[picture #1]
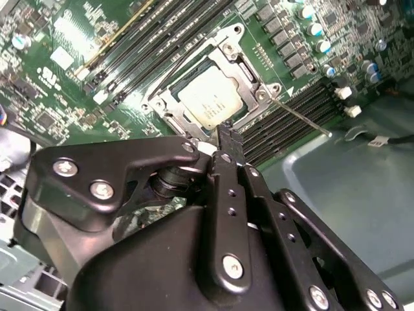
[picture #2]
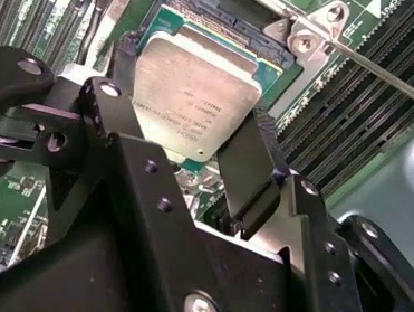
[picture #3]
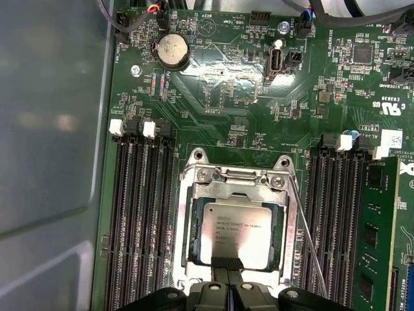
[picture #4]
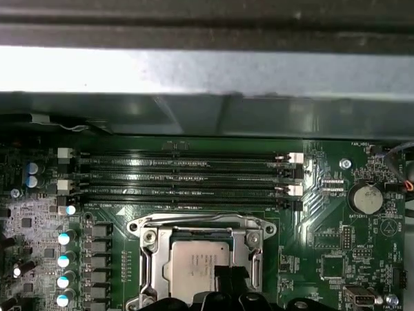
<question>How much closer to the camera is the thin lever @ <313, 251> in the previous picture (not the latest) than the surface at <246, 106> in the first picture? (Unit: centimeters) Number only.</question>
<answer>5.1</answer>
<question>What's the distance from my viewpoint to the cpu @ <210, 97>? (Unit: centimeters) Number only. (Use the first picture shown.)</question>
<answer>20.4</answer>
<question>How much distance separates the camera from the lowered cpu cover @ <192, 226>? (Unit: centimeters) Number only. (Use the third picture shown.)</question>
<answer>16.6</answer>
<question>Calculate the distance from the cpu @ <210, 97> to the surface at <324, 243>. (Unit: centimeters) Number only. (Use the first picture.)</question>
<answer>13.7</answer>
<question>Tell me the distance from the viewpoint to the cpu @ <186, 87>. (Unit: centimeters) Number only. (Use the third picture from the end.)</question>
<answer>14.6</answer>
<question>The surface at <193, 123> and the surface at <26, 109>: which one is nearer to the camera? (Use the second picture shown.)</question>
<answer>surface at <26, 109></answer>
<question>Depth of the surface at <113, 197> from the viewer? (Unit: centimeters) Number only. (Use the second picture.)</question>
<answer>8.4</answer>
